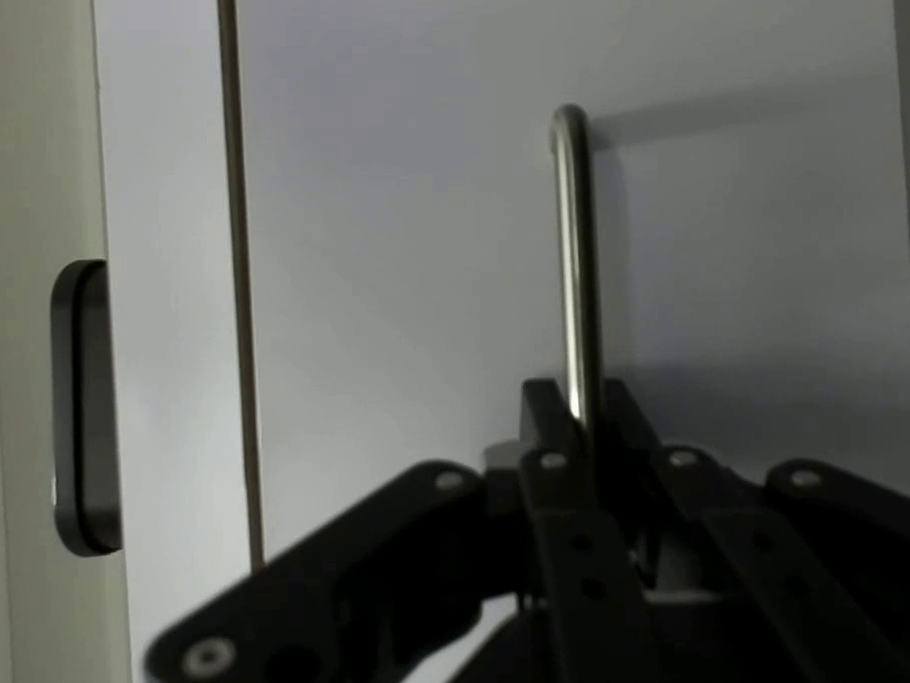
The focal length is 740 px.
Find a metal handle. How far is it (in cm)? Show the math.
Pixel: (572, 253)
Edge pixels: (567, 104), (589, 435)
Apparent size = √((589 − 567)² + (435 − 104)²) = 332 px
True size ≈ 7.9 cm
Distance from the camera = focal length × true size ÷ apparent size = 740 × 7.9 ÷ 332 = 17.6 cm
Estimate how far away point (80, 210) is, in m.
0.859
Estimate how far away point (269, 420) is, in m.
0.196
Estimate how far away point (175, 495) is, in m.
0.213
